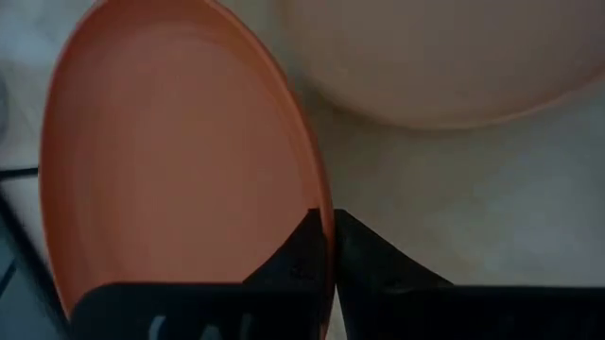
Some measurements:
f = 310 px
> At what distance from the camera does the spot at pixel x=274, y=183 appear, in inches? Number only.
5.1
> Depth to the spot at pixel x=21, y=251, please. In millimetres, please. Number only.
448
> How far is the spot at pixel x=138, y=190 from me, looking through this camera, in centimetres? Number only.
17.8
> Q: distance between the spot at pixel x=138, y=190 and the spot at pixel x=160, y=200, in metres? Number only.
0.019
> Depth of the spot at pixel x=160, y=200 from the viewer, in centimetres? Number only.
17.0
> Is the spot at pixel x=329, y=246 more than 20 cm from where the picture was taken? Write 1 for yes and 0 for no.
0
